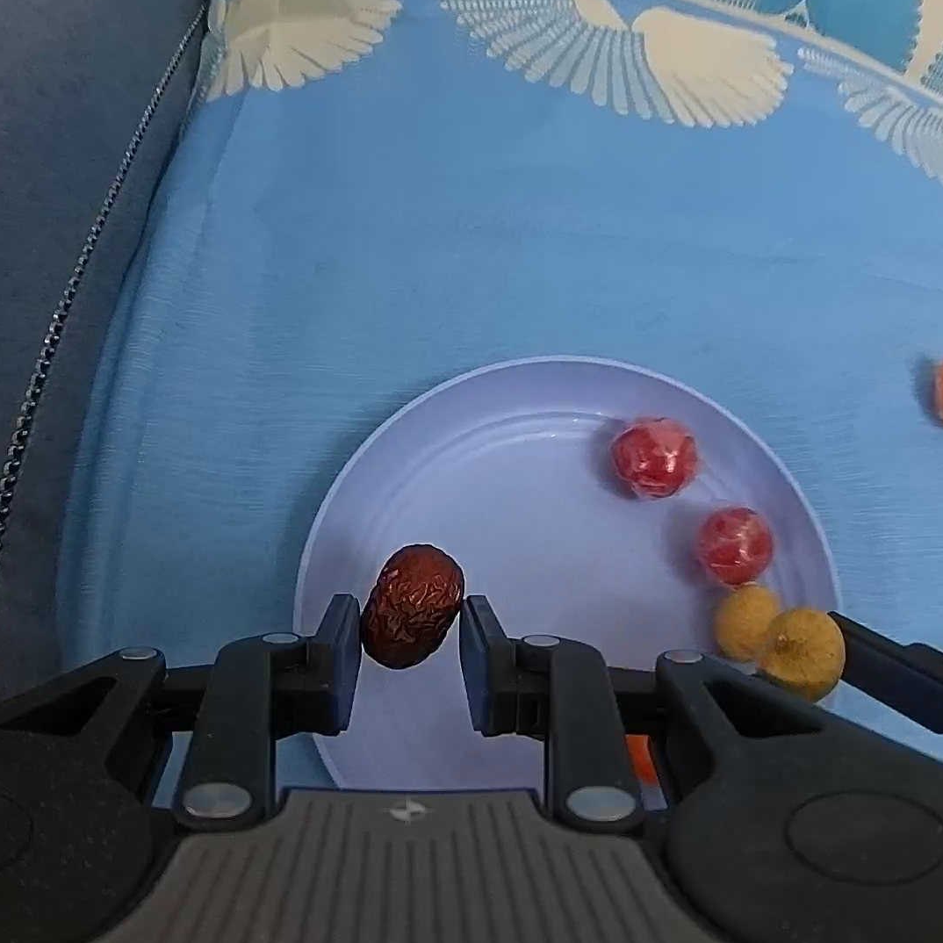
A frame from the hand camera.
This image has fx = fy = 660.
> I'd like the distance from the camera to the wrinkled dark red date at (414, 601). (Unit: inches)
Roughly 5.7 inches from the viewpoint.
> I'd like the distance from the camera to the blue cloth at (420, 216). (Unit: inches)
Roughly 12.2 inches from the viewpoint.
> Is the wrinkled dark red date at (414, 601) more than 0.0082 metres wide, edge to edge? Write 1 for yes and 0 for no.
1
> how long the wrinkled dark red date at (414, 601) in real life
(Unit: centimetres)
Roughly 3.0 centimetres.
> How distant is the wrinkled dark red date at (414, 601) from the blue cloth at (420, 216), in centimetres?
Looks like 22.4 centimetres.
